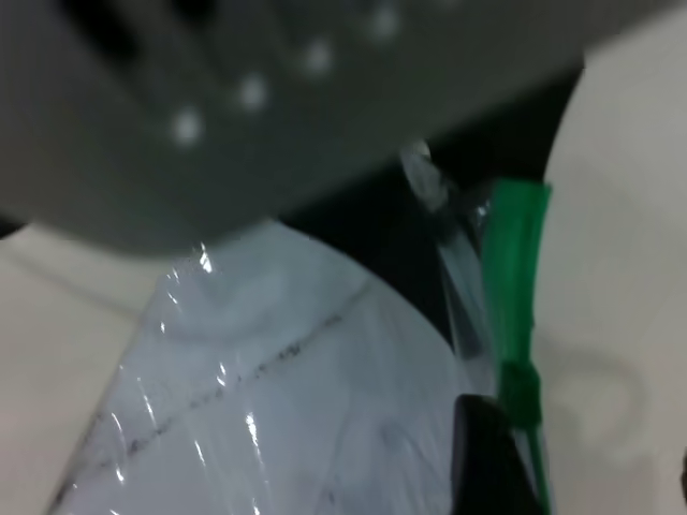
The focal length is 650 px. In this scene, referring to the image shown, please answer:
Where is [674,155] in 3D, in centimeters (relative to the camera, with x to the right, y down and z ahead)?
(16.2, -5.2, 31.7)

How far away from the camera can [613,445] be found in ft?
0.963

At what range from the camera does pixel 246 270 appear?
29.6 centimetres

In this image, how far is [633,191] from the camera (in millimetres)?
313

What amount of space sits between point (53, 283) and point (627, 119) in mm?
284

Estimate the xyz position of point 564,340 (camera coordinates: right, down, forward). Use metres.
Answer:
(0.104, 0.036, 0.301)

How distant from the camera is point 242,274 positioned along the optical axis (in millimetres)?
297

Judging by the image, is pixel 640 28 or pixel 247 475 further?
pixel 640 28

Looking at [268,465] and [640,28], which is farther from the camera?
[640,28]

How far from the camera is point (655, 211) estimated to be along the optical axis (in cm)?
31.2

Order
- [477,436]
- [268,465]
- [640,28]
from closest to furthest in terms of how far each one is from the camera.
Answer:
[477,436], [268,465], [640,28]

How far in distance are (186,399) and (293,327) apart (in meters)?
0.057

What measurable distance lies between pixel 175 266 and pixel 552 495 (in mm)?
197

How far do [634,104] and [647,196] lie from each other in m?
0.047

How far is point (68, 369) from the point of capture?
0.299 m

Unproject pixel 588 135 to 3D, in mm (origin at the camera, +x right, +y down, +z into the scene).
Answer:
(121, -62, 318)

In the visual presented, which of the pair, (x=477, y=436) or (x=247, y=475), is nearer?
(x=477, y=436)

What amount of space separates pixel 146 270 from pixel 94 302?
2.7 cm

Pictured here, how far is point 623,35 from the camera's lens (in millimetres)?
328

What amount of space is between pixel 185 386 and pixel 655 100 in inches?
10.32

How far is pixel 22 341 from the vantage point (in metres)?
0.302

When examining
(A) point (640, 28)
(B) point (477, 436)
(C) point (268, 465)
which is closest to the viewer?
(B) point (477, 436)

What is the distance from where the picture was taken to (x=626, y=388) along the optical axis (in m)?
0.298
